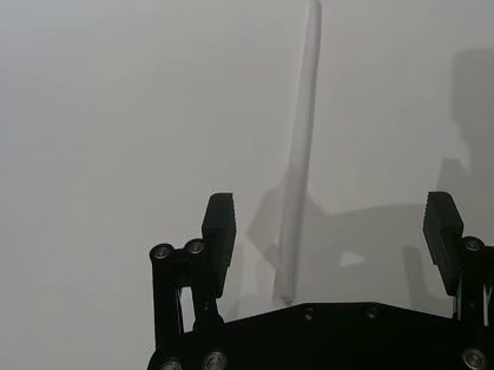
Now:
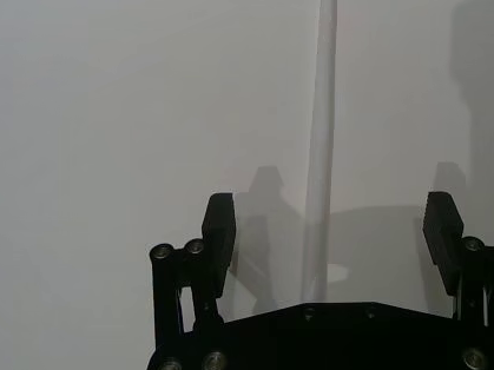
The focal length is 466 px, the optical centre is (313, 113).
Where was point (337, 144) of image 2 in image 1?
[313, 151]
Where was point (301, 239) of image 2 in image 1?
[277, 230]
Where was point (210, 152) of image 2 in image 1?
[202, 154]
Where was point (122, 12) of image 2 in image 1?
[130, 33]
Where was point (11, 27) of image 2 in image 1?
[32, 42]
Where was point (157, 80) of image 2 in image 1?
[159, 92]
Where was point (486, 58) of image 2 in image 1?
[448, 85]
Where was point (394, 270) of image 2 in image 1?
[357, 258]
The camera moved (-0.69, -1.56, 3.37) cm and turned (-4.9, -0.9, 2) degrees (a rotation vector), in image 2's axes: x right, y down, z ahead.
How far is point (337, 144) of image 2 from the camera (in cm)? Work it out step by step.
In image 1: (313, 151)
Lens distortion: small
Corrected for the turn = (313, 151) rotated by (4.9, 0.9, -2) degrees = (321, 111)
Shift in y = 111 - 144 = -33 px
Pixels from centre = 111 - 113 = -2 px
Depth = (focal length × move down - pixels from centre × move ahead) / shift = (466 × (-1.56) - (-2) × 3.37) / (-33) = (-726.96 - (-6.74)) / (-33) = -720.22 / (-33) = 21.8 cm
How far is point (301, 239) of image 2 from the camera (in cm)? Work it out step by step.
In image 1: (277, 230)
Lens distortion: small
Corrected for the turn = (277, 230) rotated by (4.9, 0.9, -2) degrees = (288, 189)
Shift in y = 189 - 239 = -50 px
Pixels from centre = 189 - 113 = 76 px
Depth = (focal length × move down - pixels from centre × move ahead) / shift = (466 × (-1.56) - 76 × 3.37) / (-50) = (-726.96 - 256.12) / (-50) = -983.08 / (-50) = 19.7 cm
